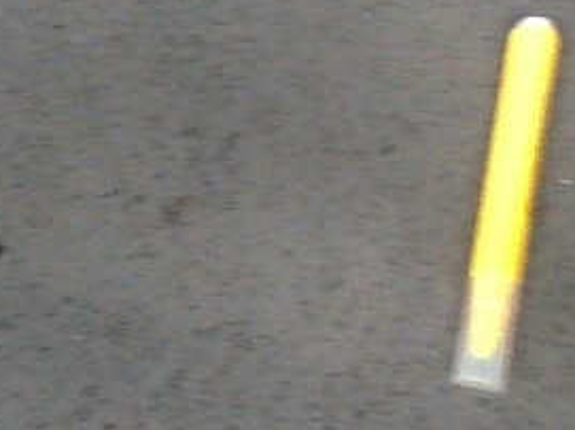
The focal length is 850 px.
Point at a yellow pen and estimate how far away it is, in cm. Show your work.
Location: (533, 45)
Opposite edges: (478, 386), (537, 18)
Span in the image = √((537 - 478)² + (386 - 18)²) = 373 px
True span ≈ 11.9 cm
Distance = focal length × true span / span in the image = 850 × 11.9 / 373 = 27.1 cm
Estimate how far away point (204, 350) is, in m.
0.25
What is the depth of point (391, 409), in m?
0.24
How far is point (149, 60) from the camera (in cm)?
26.7
